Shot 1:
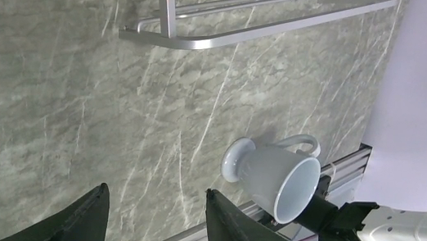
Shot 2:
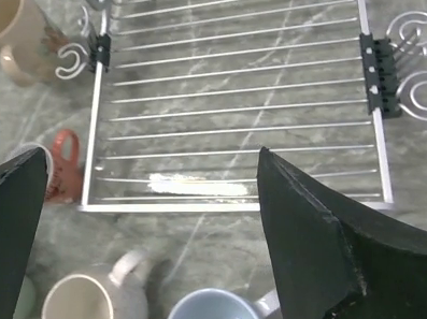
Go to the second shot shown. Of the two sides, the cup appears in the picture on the left.
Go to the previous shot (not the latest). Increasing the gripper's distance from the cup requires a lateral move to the left.
